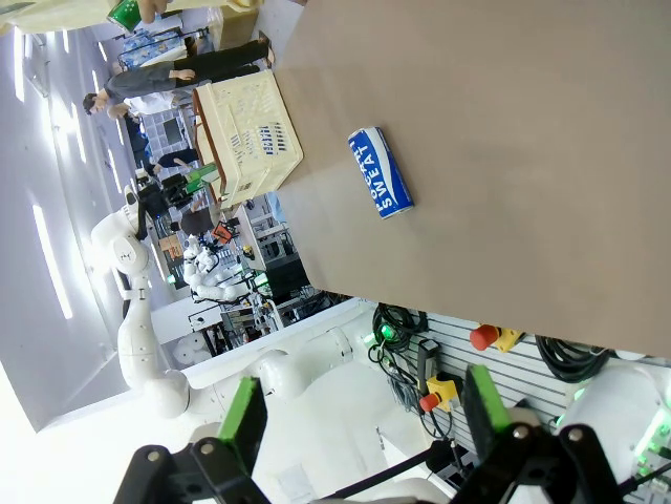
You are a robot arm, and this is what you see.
<question>Length of the blue Pocari can at (392, 200) (longest side)?
A. 27.7 cm B. 131.8 cm C. 60.4 cm D. 12.7 cm</question>
<answer>D</answer>
<question>What depth does the camera see the blue Pocari can at (392, 200) at?
A. 84.7 cm B. 30.8 cm C. 51.1 cm</question>
<answer>C</answer>
<question>What's the range from the camera to the basket at (250, 135)?
A. 79.5 cm B. 36.9 cm</question>
<answer>A</answer>
<question>check: width of the blue Pocari can at (392, 200) < 9 cm?
A. No B. Yes</question>
<answer>B</answer>
<question>The blue Pocari can at (392, 200) to the basket at (250, 135), how far?
A. 43.8 cm B. 84.5 cm</question>
<answer>A</answer>
